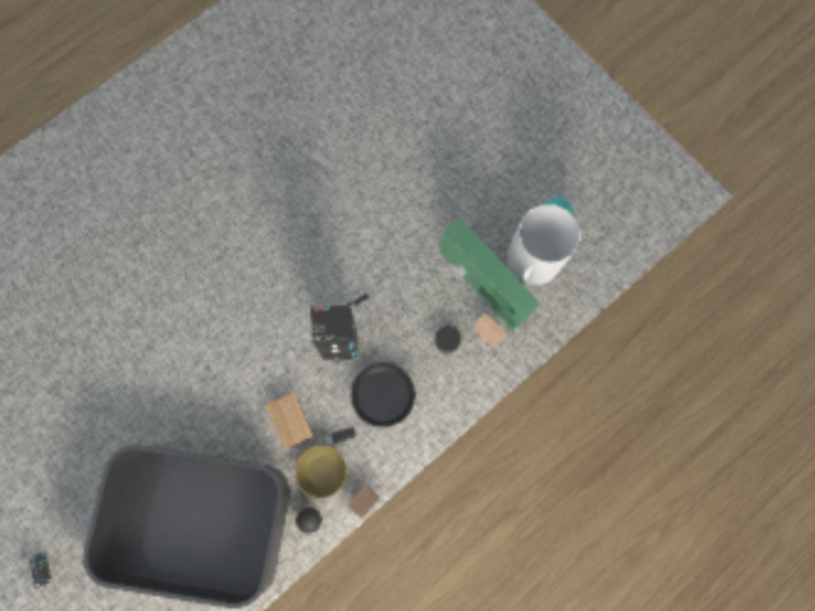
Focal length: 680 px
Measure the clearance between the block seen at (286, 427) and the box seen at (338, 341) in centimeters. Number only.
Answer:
7.3
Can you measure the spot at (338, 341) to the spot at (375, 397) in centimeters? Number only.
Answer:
18.6
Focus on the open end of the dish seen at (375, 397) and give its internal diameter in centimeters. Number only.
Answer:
10.8
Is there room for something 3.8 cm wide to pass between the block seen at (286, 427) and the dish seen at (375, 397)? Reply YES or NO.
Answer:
YES
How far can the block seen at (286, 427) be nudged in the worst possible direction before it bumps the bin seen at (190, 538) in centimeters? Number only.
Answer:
3.3
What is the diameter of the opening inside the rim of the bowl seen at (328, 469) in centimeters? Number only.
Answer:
8.2
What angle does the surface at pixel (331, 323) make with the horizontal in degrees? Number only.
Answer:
0
